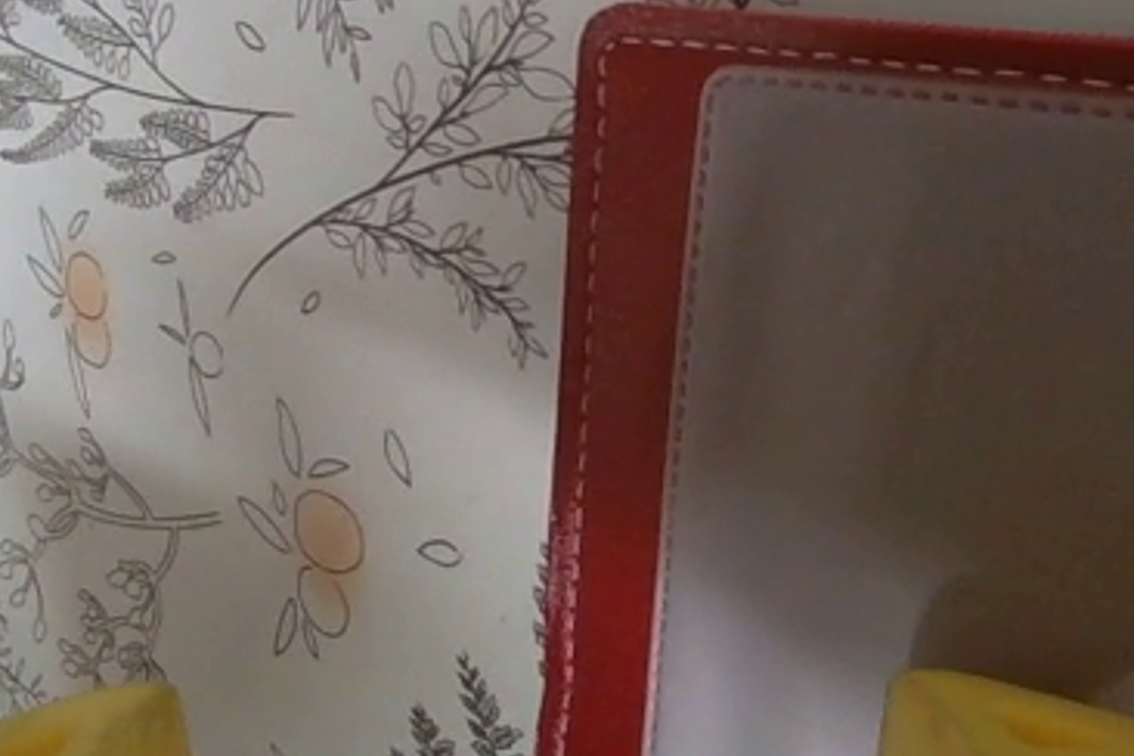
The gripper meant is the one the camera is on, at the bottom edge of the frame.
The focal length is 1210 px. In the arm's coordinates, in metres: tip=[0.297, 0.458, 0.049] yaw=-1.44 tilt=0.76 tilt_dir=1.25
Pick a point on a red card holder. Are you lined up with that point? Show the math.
Red card holder: at (1051, 364)
Where the gripper would land, going straight down: (700, 631)
Gap right in the picture ≈ 0.030 m
Gap up in the picture ≈ 0.029 m
Picture right, in the arm's axes = (cos(yaw), sin(yaw)) = (cos(-1.44), sin(-1.44)) = (0.130, -0.991)
Picture up, in the arm's axes = (-sin(yaw), cos(yaw)) = (0.991, 0.130)
Move = gap right × picture right + gap up × picture up = 0.030 × (0.130, -0.991) + 0.029 × (0.991, 0.130) = (0.033, -0.026) m
Target = tip + move = (0.297, 0.458) + (0.033, -0.026) = (0.330, 0.432) m
Distance to move = √(0.033² + (-0.026)²) = 0.042 m
Lined up (within 0.02 m)? 0.042 ≥ 0.02, so no
